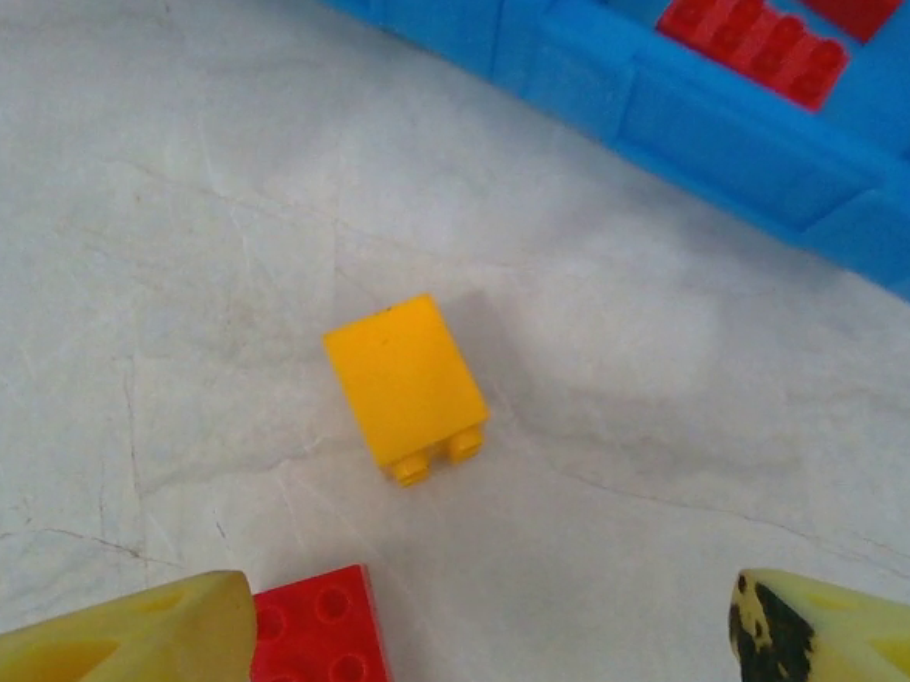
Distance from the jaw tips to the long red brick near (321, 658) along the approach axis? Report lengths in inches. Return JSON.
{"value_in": 1.4}
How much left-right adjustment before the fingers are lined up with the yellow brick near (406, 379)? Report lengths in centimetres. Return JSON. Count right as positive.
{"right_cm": -2.2}
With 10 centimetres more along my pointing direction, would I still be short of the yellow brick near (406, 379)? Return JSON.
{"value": false}
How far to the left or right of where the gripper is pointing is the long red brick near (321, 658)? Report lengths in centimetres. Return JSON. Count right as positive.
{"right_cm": -4.2}
